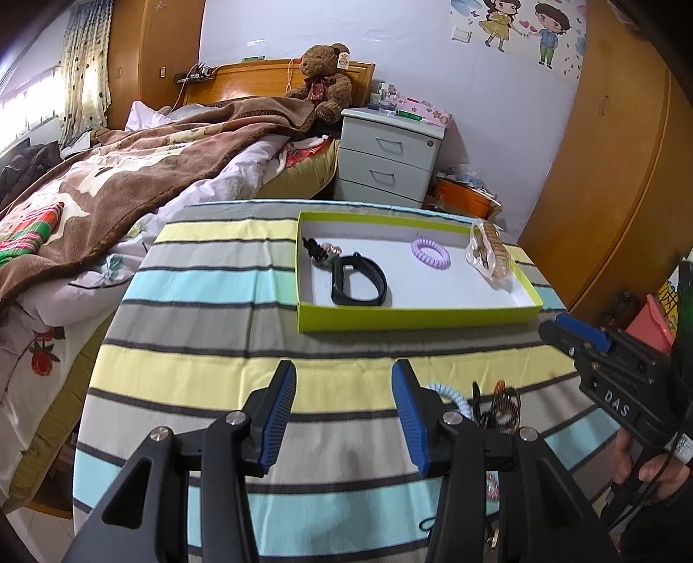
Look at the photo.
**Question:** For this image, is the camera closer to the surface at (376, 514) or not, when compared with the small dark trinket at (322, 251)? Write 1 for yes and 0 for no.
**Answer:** 1

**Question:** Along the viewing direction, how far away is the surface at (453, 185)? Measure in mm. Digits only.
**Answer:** 1104

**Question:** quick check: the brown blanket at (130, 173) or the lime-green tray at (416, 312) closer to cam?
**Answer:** lime-green tray

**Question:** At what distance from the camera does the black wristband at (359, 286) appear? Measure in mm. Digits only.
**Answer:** 269

